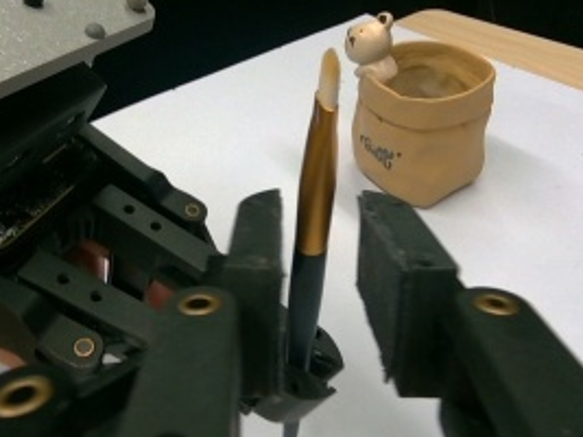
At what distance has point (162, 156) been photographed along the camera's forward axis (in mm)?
382

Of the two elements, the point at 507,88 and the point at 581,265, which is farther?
the point at 507,88

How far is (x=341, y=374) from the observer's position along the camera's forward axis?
0.732 feet

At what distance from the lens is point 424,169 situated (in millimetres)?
274

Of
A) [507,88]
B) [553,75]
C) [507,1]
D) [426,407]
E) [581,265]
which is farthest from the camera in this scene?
[507,1]

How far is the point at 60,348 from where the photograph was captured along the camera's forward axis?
0.12 metres

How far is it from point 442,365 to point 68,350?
0.09 metres

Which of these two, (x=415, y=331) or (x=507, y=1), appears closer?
(x=415, y=331)

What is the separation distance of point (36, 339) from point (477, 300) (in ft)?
0.34

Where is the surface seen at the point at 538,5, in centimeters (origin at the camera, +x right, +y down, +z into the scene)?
(68.5, -59.2, 130.6)

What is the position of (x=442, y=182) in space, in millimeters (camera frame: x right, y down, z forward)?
(89, -21, 281)

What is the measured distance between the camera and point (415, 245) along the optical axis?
8.5cm

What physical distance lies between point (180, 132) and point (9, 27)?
0.30 m

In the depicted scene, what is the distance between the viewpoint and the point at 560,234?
26.5cm

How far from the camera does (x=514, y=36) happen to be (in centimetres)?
49.1

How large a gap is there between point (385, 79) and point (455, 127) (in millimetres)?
48

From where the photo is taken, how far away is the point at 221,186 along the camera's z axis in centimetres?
34.2

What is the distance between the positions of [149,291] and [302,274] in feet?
0.26

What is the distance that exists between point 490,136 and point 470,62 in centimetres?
8.0

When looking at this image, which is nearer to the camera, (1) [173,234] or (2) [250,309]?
(2) [250,309]

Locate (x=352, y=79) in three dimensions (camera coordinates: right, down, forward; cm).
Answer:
(5.6, -12.7, 43.1)

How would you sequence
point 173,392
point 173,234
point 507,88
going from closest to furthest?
1. point 173,392
2. point 173,234
3. point 507,88

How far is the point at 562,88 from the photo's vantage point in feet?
1.22
